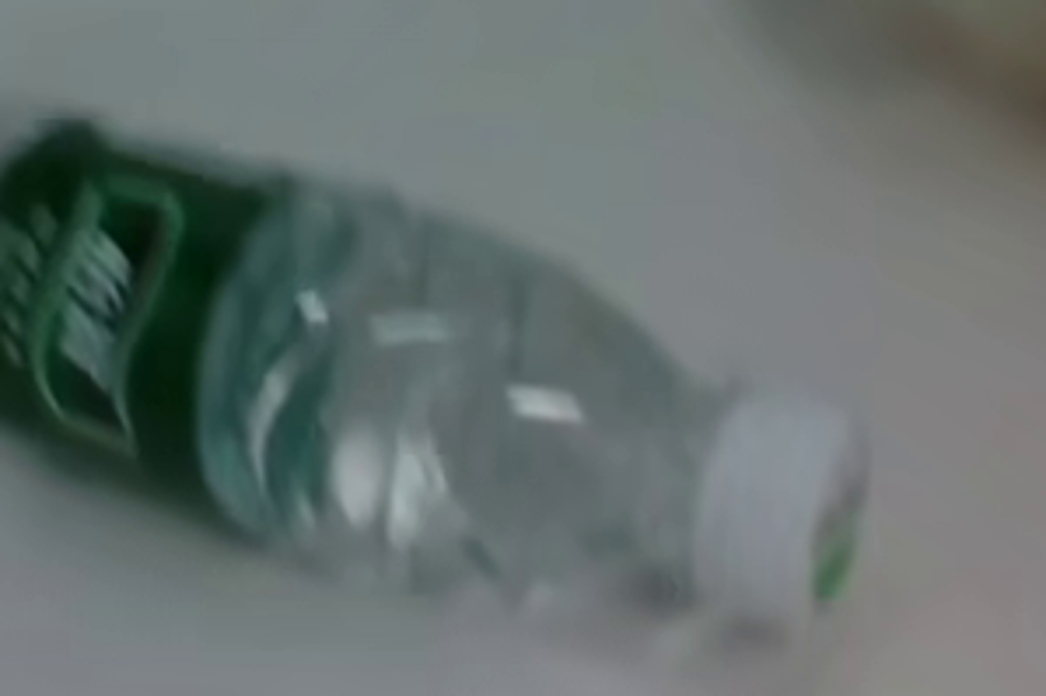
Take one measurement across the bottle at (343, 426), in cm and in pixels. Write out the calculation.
Physical span ≈ 6.0 cm
Endpoints: (294, 550), (427, 216)
Apparent span = √((427 − 294)² + (550 − 216)²) = 360 px
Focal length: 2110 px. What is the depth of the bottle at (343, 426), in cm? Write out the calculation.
Distance from the camera = focal length × physical span ÷ apparent span = 2110 × 6.0 ÷ 360 = 35.2 cm
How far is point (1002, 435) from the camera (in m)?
0.373
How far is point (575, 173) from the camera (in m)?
0.457
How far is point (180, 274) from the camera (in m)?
0.356
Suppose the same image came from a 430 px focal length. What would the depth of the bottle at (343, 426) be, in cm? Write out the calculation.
Distance from the camera = focal length × physical span ÷ apparent span = 430 × 6.0 ÷ 360 = 7.2 cm
